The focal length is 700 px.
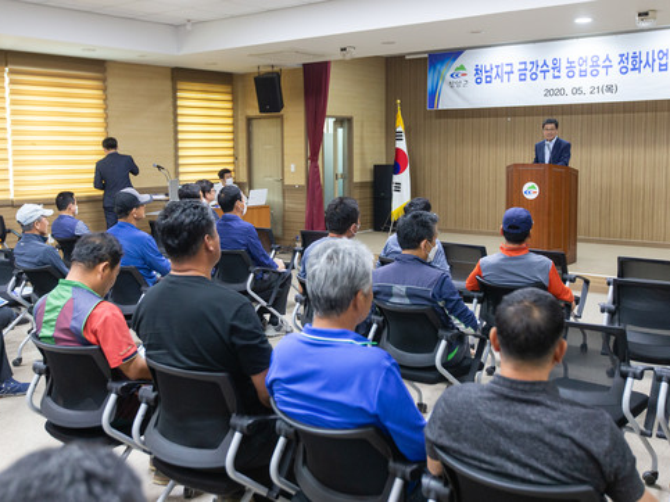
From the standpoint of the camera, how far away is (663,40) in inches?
347

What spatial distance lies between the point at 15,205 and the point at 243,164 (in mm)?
3818

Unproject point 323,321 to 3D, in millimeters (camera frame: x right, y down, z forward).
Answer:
(-35, 220, 2199)

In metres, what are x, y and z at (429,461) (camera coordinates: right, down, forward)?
(0.26, 0.58, 1.92)

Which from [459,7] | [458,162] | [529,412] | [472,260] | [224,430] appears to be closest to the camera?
[529,412]

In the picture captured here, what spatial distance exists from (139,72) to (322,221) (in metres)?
3.47

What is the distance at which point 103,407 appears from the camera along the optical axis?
287cm

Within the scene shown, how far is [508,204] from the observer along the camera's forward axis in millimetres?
8210

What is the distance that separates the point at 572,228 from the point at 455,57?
3.73 m

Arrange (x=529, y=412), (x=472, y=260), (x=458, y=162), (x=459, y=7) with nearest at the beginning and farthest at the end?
(x=529, y=412) < (x=472, y=260) < (x=459, y=7) < (x=458, y=162)

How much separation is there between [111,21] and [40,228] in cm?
416

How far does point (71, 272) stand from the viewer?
3.02 metres

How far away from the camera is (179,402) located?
248cm

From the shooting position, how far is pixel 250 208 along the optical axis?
1014 cm

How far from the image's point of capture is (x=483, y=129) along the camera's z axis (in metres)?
11.3

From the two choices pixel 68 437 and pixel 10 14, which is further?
pixel 10 14

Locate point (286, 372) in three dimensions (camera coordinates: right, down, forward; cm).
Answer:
(-15, 37, 214)

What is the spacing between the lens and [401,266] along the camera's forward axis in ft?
12.2

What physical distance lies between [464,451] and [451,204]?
1028 centimetres

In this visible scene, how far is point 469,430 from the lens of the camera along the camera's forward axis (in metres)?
1.73

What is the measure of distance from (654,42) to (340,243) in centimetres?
812

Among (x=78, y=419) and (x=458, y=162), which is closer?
(x=78, y=419)
